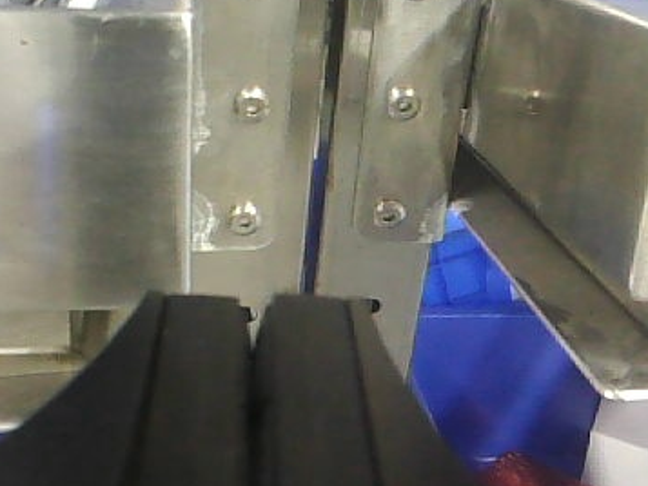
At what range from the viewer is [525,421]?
96.5 centimetres

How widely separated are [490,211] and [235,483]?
285 millimetres

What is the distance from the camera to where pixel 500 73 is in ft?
1.03

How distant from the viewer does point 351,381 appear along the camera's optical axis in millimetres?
102

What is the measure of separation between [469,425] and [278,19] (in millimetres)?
727

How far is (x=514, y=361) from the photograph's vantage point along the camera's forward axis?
931mm

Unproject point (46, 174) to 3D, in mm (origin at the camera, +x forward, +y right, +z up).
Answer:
(190, -60, 15)

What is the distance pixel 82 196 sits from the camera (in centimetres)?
19.4

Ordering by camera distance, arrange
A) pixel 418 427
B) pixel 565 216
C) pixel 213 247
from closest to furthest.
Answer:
pixel 418 427
pixel 565 216
pixel 213 247

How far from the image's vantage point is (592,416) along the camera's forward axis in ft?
3.18

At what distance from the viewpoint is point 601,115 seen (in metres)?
0.25

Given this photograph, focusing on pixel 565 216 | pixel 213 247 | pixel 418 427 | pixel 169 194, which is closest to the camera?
pixel 418 427

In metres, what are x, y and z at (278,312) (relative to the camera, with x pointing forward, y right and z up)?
(0.117, -0.006, -0.009)

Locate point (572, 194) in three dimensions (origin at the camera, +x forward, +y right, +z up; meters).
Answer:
(0.274, 0.073, 0.015)

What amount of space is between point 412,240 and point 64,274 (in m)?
0.20

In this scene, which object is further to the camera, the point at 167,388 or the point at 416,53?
the point at 416,53

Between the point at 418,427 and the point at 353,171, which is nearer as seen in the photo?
the point at 418,427

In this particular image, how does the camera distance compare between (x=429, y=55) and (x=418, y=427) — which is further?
(x=429, y=55)

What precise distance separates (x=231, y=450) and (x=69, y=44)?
0.12m

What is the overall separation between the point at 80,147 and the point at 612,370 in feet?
0.54

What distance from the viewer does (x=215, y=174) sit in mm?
332

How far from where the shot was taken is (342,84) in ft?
1.11

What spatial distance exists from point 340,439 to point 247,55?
23.7cm
